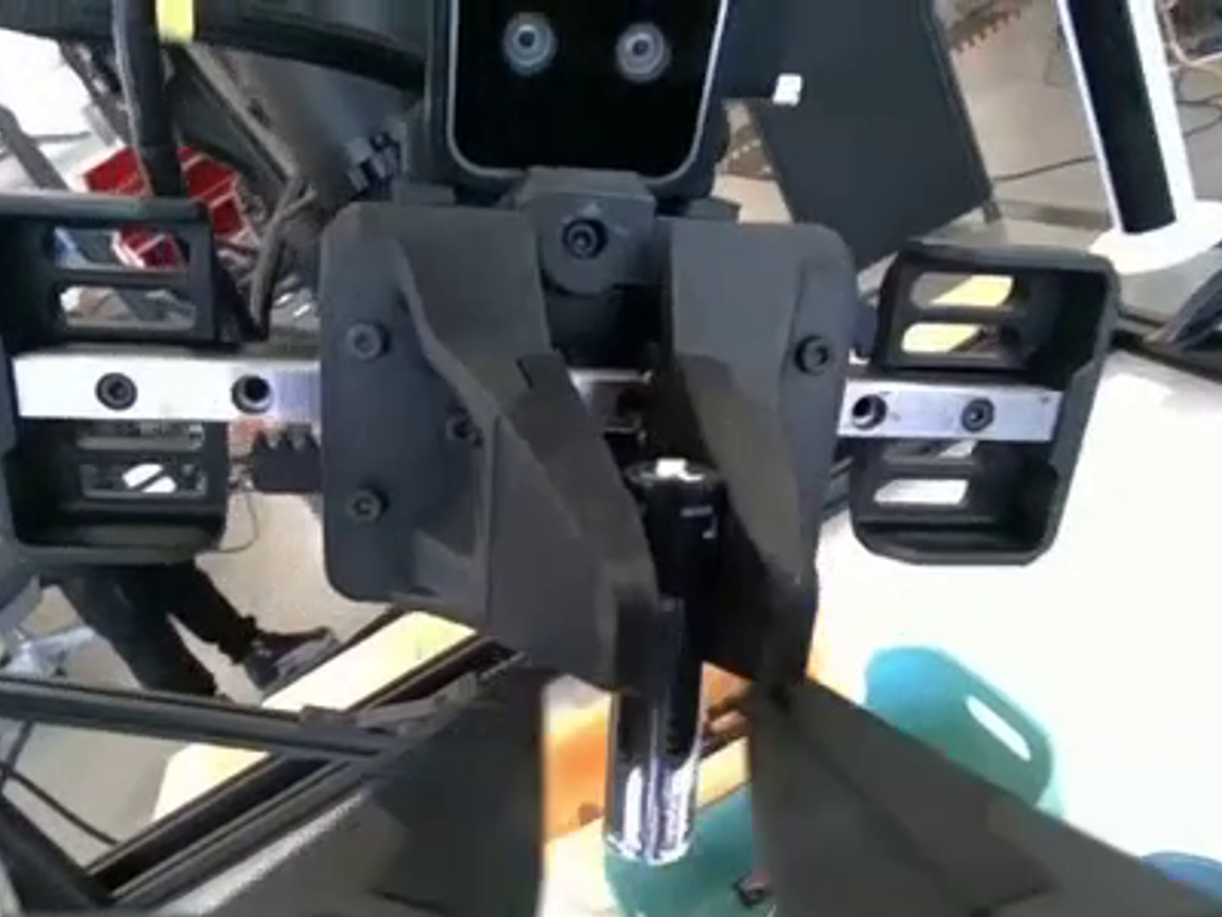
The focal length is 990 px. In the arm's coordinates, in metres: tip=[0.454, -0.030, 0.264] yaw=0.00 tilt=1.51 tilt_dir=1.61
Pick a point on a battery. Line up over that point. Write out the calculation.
Battery: at (646, 689)
Spot straight below the gripper: (643, 715)
Offset right in the picture ≈ 0.002 m
Offset up in the picture ≈ -0.001 m
Picture right, in the arm's axes = (cos(yaw), sin(yaw)) = (cos(0.00), sin(0.00)) = (1.000, 0.000)
Picture up, in the arm's axes = (-sin(yaw), cos(yaw)) = (0.000, 1.000)
Move = offset right × picture right + offset up × picture up = 0.002 × (1.000, 0.000) + (-0.001) × (0.000, 1.000) = (0.002, -0.001) m
Target = tip + move = (0.454, -0.030) + (0.002, -0.001) = (0.456, -0.031) m
Distance to move = √(0.002² + (-0.001)²) = 0.002 m
Lined up to begin with (within 0.02 m)? 0.002 < 0.02, so yes
